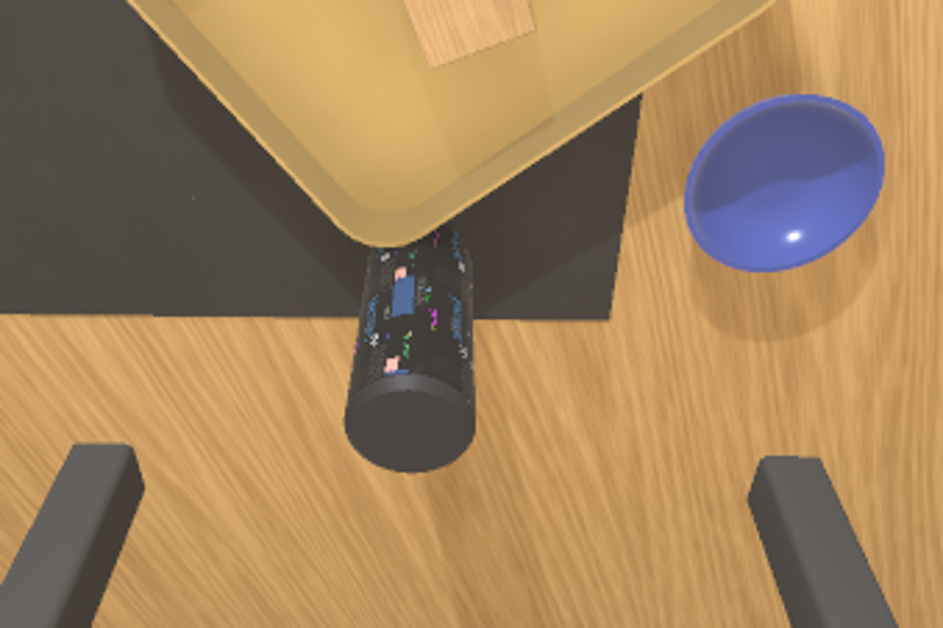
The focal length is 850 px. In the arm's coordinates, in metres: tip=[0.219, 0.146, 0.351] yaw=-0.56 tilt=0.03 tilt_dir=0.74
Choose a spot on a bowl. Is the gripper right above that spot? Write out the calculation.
Bowl: at (783, 182)
Where the gripper would land: (451, 2)
Error right in the image: about 0.166 m
Error up in the image: about -0.091 m
Image right, in the arm's axes = (cos(yaw), sin(yaw)) = (cos(-0.56), sin(-0.56)) = (0.847, -0.531)
Image up, in the arm's axes = (-sin(yaw), cos(yaw)) = (0.531, 0.847)
Move = error right * image right + error up * image up = 0.166 * (0.847, -0.531) + (-0.091) * (0.531, 0.847) = (0.092, -0.165) m
Goal = tip + move = (0.219, 0.146) + (0.092, -0.165) = (0.311, -0.019) m
Length of the move = sqrt(0.092^2 + (-0.165)^2) = 0.189 m
Lined up (within 0.02 m)? 0.189 >= 0.02, so no
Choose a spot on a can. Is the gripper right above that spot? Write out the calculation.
Can: at (415, 357)
Where the gripper would land: (451, 2)
Error right in the image: about -0.012 m
Error up in the image: about -0.113 m
Image right, in the arm's axes = (cos(yaw), sin(yaw)) = (cos(-0.56), sin(-0.56)) = (0.847, -0.531)
Image up, in the arm's axes = (-sin(yaw), cos(yaw)) = (0.531, 0.847)
Move = error right * image right + error up * image up = -0.012 * (0.847, -0.531) + (-0.113) * (0.531, 0.847) = (-0.070, -0.089) m
Goal = tip + move = (0.219, 0.146) + (-0.070, -0.089) = (0.149, 0.057) m
Length of the move = sqrt((-0.070)^2 + (-0.089)^2) = 0.113 m
Lined up (within 0.02 m)? 0.113 >= 0.02, so no
